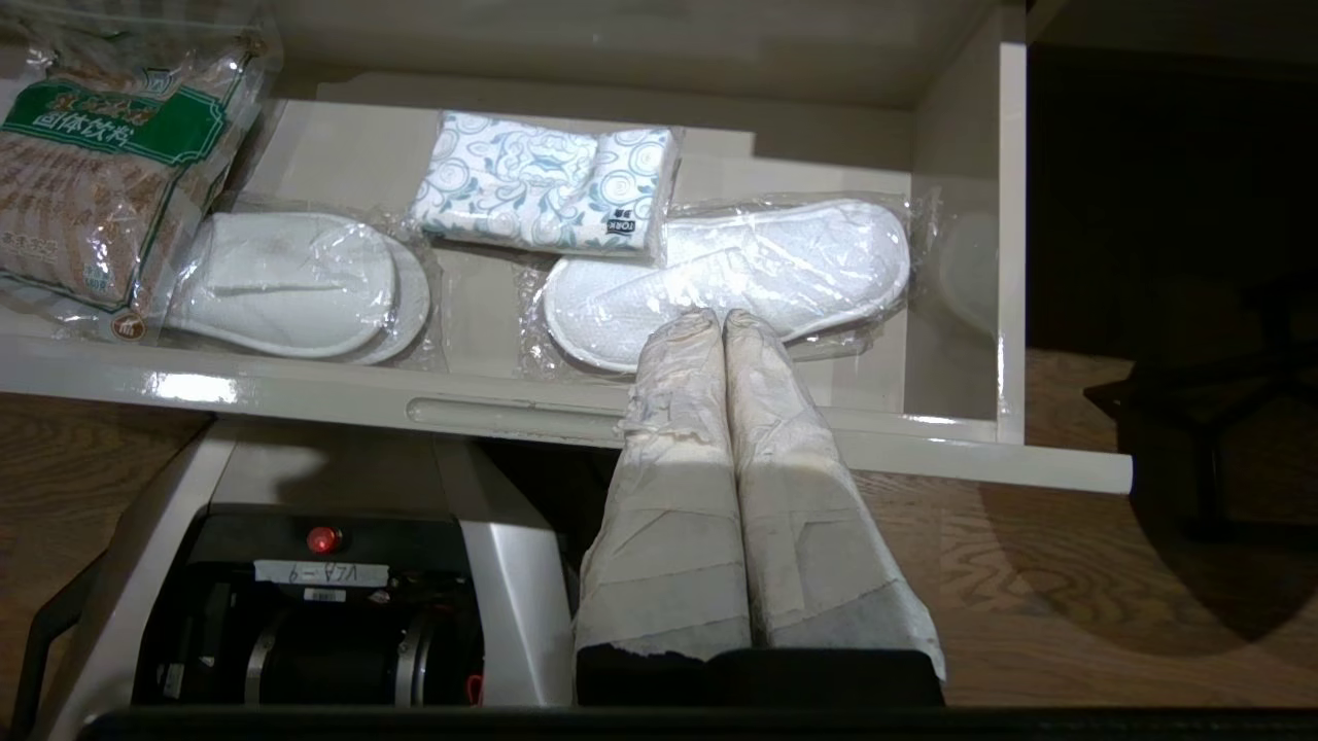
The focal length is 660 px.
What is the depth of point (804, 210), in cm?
49.1
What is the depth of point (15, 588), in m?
0.885
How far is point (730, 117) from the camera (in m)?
0.549
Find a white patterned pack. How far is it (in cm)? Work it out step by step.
Location: (538, 188)
Edges: (425, 175), (669, 195)
Span in the image = sqrt((669 - 425)^2 + (195 - 175)^2) = 245 px
True span ≈ 18.8 cm
Distance from the camera = focal length * true span / span in the image = 660 * 18.8 / 245 = 50.6 cm
